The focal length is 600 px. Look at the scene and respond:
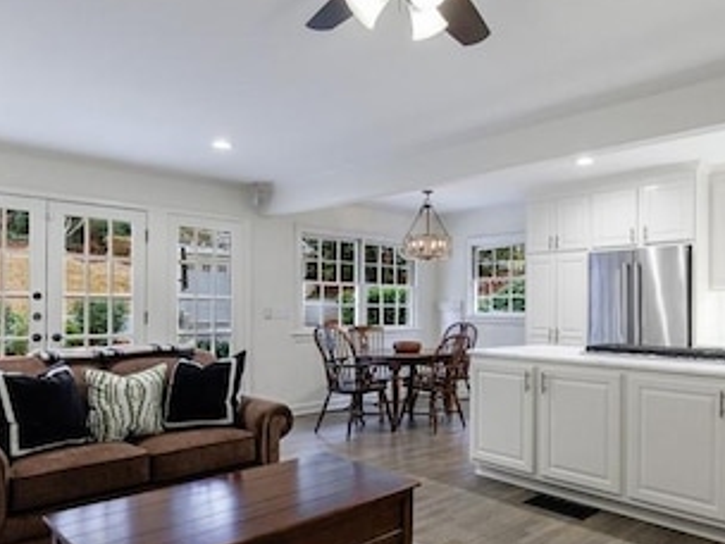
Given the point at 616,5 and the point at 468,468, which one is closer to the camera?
the point at 616,5

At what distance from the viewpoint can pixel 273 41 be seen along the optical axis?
9.27 ft

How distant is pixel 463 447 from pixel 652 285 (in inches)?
80.0

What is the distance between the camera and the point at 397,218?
7.52m

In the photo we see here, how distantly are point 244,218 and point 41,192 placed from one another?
182cm

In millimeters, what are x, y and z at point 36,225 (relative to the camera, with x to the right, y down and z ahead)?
(-2547, -349, 4866)

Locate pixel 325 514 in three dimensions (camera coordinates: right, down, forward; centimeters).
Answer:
(-12, 86, 206)

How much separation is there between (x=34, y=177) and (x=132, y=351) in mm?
2013

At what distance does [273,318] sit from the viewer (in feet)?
20.8

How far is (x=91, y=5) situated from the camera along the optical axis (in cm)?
253

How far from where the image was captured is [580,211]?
17.9 ft

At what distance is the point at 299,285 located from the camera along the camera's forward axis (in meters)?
6.58

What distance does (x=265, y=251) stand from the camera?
6.29 m

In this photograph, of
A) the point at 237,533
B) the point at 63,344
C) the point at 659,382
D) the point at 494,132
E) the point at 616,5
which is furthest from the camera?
the point at 63,344

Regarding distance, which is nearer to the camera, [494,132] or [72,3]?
[72,3]

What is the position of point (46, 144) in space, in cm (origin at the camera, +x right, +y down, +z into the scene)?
(-236, -94, 468)

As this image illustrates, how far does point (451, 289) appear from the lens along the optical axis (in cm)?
777

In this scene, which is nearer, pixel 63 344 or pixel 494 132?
pixel 494 132

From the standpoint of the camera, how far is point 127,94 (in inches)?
140

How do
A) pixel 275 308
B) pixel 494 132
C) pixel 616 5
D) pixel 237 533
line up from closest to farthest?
pixel 237 533 → pixel 616 5 → pixel 494 132 → pixel 275 308

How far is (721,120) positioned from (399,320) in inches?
200

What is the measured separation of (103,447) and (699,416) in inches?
118

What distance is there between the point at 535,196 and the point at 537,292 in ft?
3.07
